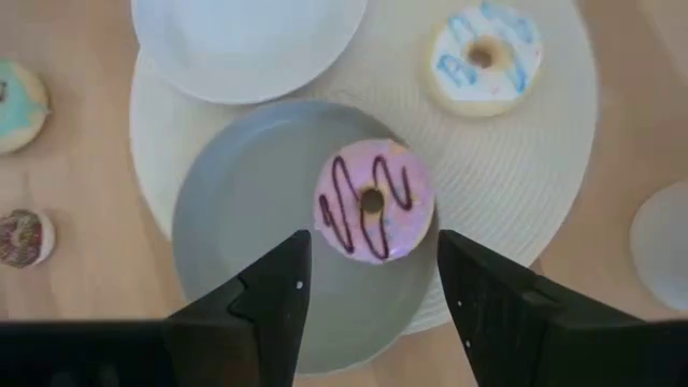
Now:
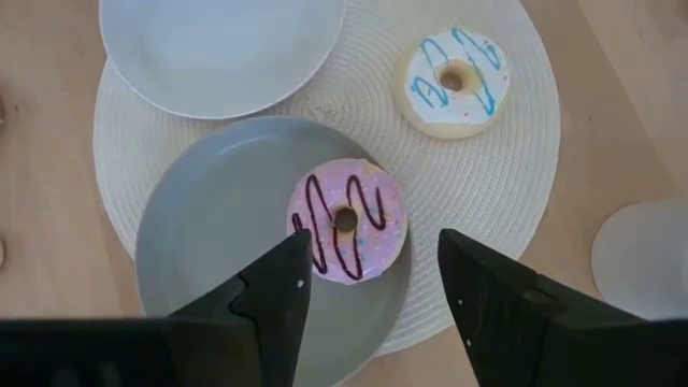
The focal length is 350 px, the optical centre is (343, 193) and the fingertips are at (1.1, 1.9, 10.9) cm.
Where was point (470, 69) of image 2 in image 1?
[500, 45]
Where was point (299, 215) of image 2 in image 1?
[326, 197]
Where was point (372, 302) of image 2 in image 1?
[398, 282]
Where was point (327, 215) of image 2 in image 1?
[353, 196]
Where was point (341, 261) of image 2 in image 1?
[368, 241]
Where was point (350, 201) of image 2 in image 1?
[377, 182]
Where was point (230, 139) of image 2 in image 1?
[257, 123]
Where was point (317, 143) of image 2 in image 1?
[343, 125]
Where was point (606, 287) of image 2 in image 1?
[648, 271]
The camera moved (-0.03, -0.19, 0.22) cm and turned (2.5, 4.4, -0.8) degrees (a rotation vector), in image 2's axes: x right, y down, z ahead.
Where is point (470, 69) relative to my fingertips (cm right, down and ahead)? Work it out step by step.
In image 1: (500, 45)
Lens distortion: small
With the camera's turn undone = (500, 45) rotated by (-2.5, -4.4, 0.8) degrees = (468, 69)
Disparity in x = 468 − 470 = -2 px, too small to triangulate
Depth ≈ 25.1 cm
Right of the camera = (x − centre x) × depth ÷ focal length = (470 − 343) × 25.1 ÷ 350 = 9.1 cm
Down from the camera = (y − centre y) × depth ÷ focal length = (69 − 193) × 25.1 ÷ 350 = -8.9 cm
From the fingertips = (right, down, depth) − fingertips = (9.1, -8.9, 25.1) − (1.1, 1.9, 10.9) = (8.0, -10.8, 14.2) cm
Between the fingers? no
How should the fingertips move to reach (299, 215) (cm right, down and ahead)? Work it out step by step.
In image 1: (326, 197)
Lens distortion: small
With the camera's turn undone = (326, 197) rotated by (-2.5, -4.4, 0.8) degrees = (299, 212)
Disparity in y = 212 − 215 = -3 px, too small to triangulate
Depth ≈ 18.5 cm
Right of the camera = (x − centre x) × depth ÷ focal length = (299 − 343) × 18.5 ÷ 350 = -2.3 cm
Down from the camera = (y − centre y) × depth ÷ focal length = (215 − 193) × 18.5 ÷ 350 = 1.2 cm
From the fingertips = (right, down, depth) − fingertips = (-2.3, 1.2, 18.5) − (1.1, 1.9, 10.9) = (-3.4, -0.7, 7.6) cm
Between the fingers? no
